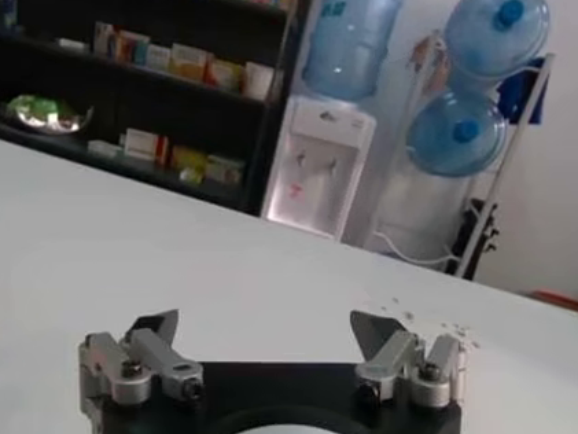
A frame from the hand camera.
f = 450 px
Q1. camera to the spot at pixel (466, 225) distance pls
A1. Approximately 1.861 metres

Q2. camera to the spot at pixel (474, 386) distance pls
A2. Approximately 0.413 metres

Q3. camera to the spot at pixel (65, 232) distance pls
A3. Approximately 0.467 metres

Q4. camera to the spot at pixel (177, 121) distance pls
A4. Approximately 1.943 metres

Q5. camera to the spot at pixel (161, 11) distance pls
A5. Approximately 1.824 metres

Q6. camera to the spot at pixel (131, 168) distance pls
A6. Approximately 1.782 metres

